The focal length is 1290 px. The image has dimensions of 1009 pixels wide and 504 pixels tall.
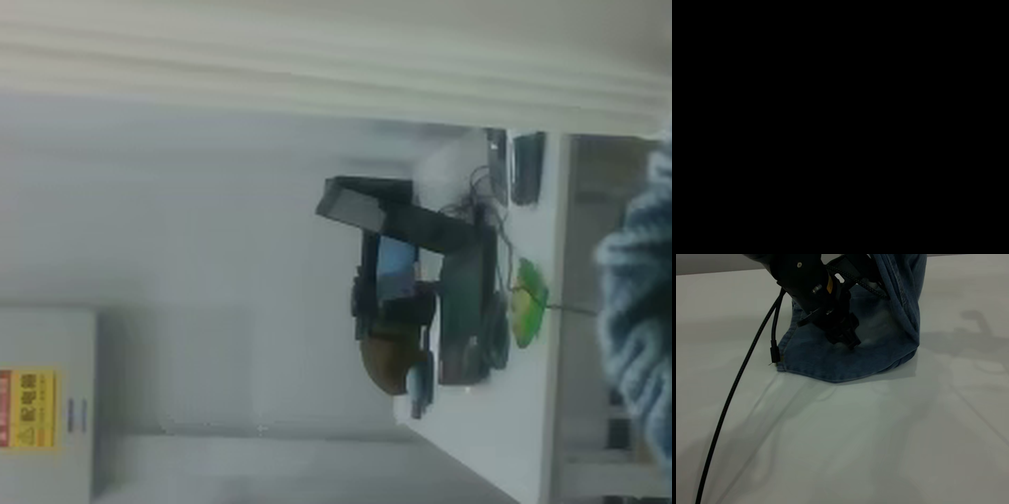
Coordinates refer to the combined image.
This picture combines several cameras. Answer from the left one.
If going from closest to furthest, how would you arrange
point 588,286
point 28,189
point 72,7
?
point 72,7, point 588,286, point 28,189

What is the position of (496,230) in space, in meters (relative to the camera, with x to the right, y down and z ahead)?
(0.246, -0.033, 1.972)

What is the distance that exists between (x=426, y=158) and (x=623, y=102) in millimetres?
1636

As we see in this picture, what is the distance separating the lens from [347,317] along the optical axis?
3079 millimetres

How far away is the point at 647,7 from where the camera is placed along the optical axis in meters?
0.96

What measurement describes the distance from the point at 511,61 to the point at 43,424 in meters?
2.29

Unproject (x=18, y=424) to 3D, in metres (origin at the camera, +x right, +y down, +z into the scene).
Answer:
(-0.727, 0.397, 3.013)

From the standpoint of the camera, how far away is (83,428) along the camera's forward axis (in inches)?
119.03

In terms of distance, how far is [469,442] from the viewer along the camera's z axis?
2.11 metres

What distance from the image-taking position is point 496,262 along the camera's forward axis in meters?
1.96

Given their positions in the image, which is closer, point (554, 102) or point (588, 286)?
point (554, 102)

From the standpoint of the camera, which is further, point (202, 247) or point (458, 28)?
point (202, 247)

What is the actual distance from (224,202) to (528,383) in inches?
56.26

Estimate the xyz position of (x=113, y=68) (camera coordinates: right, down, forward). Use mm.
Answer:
(-147, -121, 881)

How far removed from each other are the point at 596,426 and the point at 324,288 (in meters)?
1.44

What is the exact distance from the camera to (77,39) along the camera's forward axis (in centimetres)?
86.4

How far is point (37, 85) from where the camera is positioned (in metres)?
0.88

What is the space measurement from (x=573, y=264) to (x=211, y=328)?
150.9 cm

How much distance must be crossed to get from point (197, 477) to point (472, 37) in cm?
228.2

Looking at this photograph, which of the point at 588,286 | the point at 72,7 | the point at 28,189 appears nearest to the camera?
the point at 72,7

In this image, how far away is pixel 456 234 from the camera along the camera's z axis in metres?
2.23

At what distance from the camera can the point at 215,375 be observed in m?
3.06

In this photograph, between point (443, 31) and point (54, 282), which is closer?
point (443, 31)
